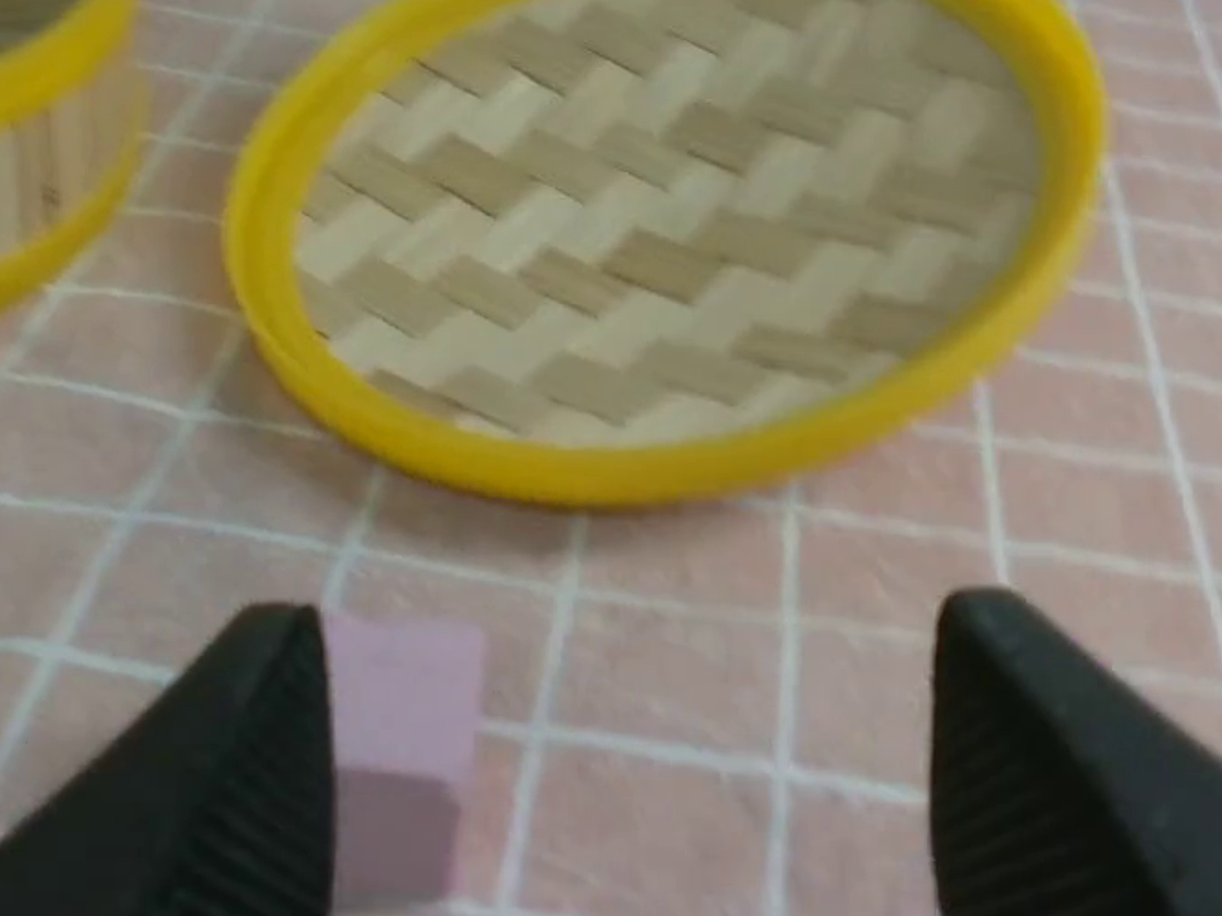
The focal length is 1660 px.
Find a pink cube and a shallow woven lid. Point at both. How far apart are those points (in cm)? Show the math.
Pink cube: at (407, 665), depth ≈ 29.2 cm
Shallow woven lid: at (667, 207), depth ≈ 44.6 cm
Gap in the image plane ≈ 10.4 cm
Depth gap = 44.6 - 29.2 = 15.4 cm
Straight-line distance = √(gap in the image plane² + depth gap²) = √(10.4² + 15.4²) = 18.6 cm
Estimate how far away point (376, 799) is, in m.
0.278
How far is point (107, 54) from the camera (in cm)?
42.5
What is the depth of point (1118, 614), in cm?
37.0
